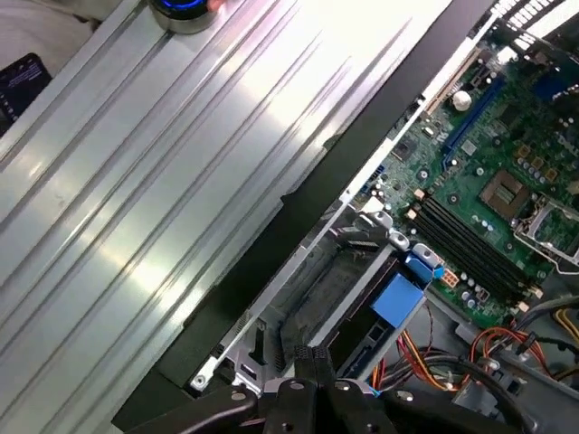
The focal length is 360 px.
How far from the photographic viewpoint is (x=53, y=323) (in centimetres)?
34.9

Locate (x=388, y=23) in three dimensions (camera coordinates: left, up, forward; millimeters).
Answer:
(-105, 211, 376)

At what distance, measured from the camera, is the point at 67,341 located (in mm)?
349

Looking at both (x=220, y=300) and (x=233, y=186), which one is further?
(x=233, y=186)

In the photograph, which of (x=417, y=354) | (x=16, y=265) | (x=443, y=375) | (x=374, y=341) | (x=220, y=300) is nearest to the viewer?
(x=220, y=300)

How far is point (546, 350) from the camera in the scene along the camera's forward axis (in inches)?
14.48

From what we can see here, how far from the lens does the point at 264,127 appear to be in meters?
0.366

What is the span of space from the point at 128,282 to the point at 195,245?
0.076 m

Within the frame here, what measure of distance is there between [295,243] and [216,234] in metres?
0.189

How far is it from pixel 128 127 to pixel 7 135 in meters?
0.117

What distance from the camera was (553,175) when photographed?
0.356m

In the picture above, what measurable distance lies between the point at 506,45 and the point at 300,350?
0.393 metres

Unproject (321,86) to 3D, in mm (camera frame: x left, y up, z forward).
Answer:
(-33, 141, 371)

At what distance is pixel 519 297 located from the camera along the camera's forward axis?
13.46 inches

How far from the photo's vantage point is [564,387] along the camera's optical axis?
26.2 centimetres

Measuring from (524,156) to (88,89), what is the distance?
0.443 m

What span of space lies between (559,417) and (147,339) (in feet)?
1.154

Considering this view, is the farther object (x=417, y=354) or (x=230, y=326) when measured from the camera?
(x=417, y=354)

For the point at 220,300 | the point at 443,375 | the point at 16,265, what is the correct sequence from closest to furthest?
the point at 220,300
the point at 443,375
the point at 16,265

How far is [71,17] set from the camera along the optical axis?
61.6cm

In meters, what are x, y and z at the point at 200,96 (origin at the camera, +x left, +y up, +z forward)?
(0.091, 0.128, 0.363)

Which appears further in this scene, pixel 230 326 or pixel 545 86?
pixel 545 86

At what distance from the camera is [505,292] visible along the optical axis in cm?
35.1
